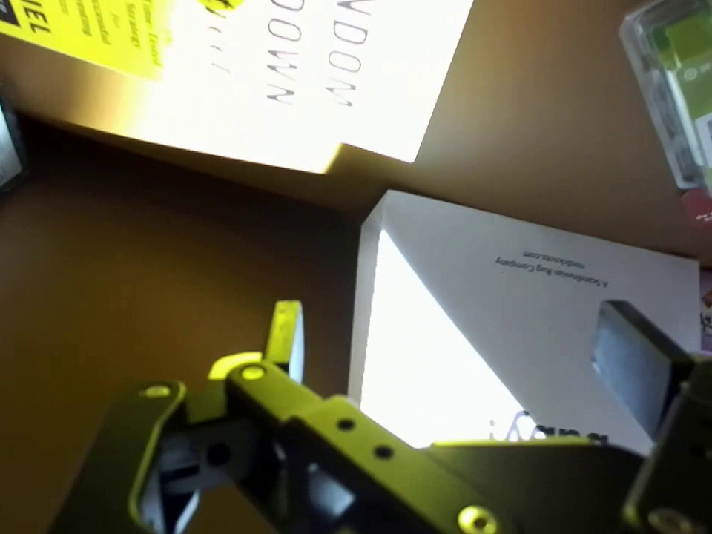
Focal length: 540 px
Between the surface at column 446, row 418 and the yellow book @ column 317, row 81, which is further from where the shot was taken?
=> the surface at column 446, row 418
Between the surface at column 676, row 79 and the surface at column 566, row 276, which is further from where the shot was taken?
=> the surface at column 566, row 276
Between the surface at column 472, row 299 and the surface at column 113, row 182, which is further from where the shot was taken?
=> the surface at column 113, row 182
